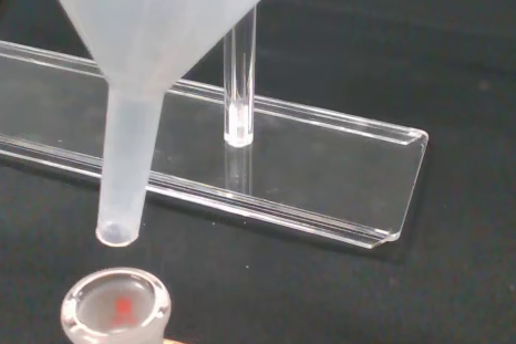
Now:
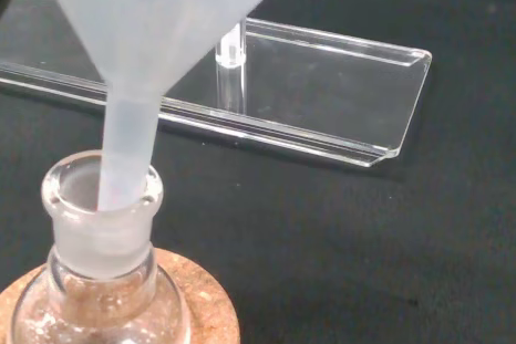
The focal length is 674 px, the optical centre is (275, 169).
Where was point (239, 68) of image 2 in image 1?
[247, 147]
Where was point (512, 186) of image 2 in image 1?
[506, 270]
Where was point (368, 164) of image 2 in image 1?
[370, 246]
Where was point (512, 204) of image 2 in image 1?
[507, 289]
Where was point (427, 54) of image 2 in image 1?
[424, 134]
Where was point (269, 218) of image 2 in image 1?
[277, 302]
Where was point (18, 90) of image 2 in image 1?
[35, 166]
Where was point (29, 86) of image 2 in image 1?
[44, 163]
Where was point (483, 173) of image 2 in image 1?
[479, 256]
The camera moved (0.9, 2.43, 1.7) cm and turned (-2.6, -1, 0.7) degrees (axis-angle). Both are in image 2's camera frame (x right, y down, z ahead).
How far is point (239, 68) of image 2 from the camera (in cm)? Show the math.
In image 1: (247, 147)
Lens distortion: small
Corrected for the turn = (247, 147) rotated by (2.6, 1, -0.7) degrees = (258, 117)
Parallax in y = 117 - 68 = 49 px
Pixels from centre = 117 - 169 = -52 px
Depth = (focal length * move down - pixels from centre * move ahead) / parallax = (674 * 2.43 - (-52) * 1.7) / 49 = (1637.82 - (-88.4)) / 49 = 1726.22 / 49 = 35.2 cm
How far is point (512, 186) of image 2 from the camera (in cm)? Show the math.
In image 1: (506, 270)
Lens distortion: small
Corrected for the turn = (506, 270) rotated by (2.6, 1, -0.7) degrees = (519, 237)
Parallax in y = 237 - 186 = 51 px
Pixels from centre = 237 - 169 = 68 px
Depth = (focal length * move down - pixels from centre * move ahead) / parallax = (674 * 2.43 - 68 * 1.7) / 51 = (1637.82 - 115.6) / 51 = 1522.22 / 51 = 29.8 cm
